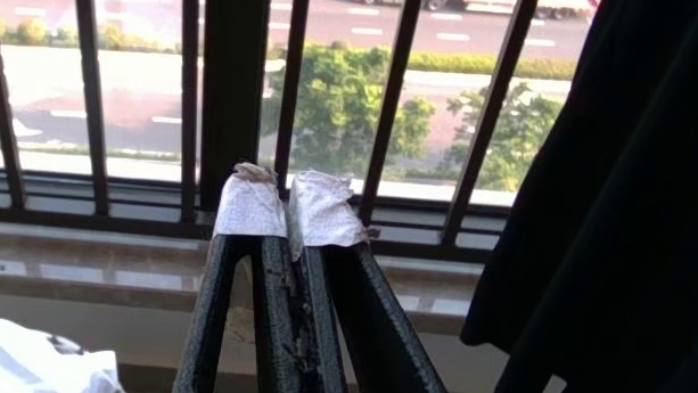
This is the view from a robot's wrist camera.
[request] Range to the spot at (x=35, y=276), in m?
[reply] About 1.057 meters.
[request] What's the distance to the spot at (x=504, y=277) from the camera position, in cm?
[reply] Its depth is about 67.5 centimeters.
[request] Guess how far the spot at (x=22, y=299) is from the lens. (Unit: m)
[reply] Depth: 1.087 meters.
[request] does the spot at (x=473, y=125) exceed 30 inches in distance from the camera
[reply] yes
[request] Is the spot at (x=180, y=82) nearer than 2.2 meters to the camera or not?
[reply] yes
